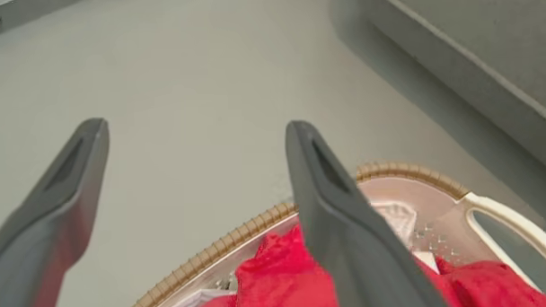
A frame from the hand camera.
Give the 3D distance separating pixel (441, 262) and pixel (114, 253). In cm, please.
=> 30.0 centimeters
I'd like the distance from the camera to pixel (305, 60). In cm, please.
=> 60.8 centimeters
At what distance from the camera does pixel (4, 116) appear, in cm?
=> 49.7 centimeters
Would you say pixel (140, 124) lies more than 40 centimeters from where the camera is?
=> Yes
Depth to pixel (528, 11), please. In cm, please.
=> 41.1 centimeters
